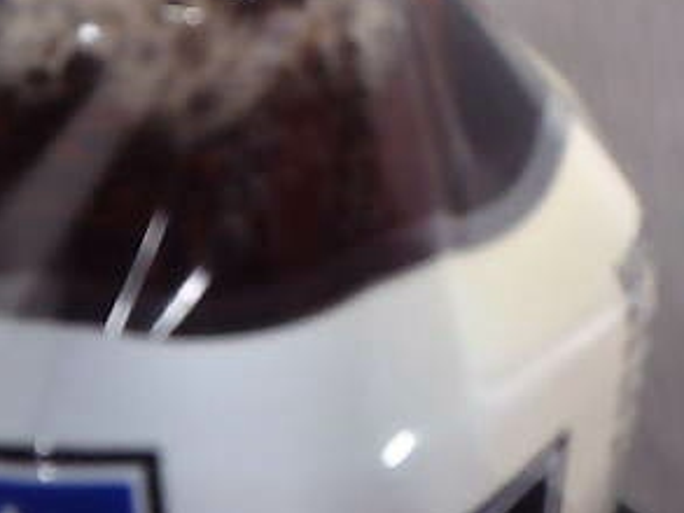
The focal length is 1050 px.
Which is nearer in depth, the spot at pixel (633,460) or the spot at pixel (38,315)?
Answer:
spot at pixel (38,315)
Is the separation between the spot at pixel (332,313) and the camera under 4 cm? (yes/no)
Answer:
No.
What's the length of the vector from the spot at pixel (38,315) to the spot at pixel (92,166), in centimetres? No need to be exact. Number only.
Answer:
1
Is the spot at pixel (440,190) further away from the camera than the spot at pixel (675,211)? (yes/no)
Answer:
No.
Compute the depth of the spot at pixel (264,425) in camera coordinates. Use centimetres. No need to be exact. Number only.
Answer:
7
